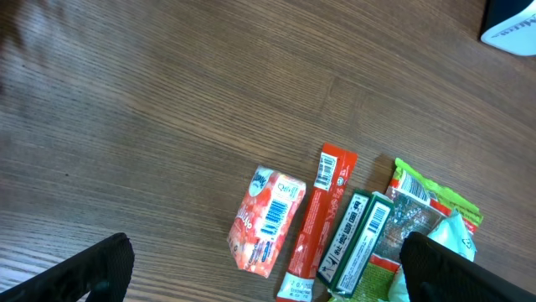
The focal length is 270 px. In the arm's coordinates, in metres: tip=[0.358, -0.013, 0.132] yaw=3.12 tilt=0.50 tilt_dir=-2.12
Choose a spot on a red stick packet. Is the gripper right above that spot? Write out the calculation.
Red stick packet: at (337, 158)
Where the gripper would land: (223, 185)
Offset right in the image ≈ 0.105 m
Offset up in the image ≈ 0.023 m
Image right, in the arm's axes = (cos(yaw), sin(yaw)) = (cos(3.12), sin(3.12)) = (-1.000, 0.022)
Image up, in the arm's axes = (-sin(yaw), cos(yaw)) = (-0.022, -1.000)
Move = offset right × image right + offset up × image up = 0.105 × (-1.000, 0.022) + 0.023 × (-0.022, -1.000) = (-0.106, -0.021) m
Target = tip + move = (0.358, -0.013) + (-0.106, -0.021) = (0.252, -0.034) m
Length of the move = √((-0.106)² + (-0.021)²) = 0.108 m
Lined up (within 0.02 m)? 0.108 ≥ 0.02, so no
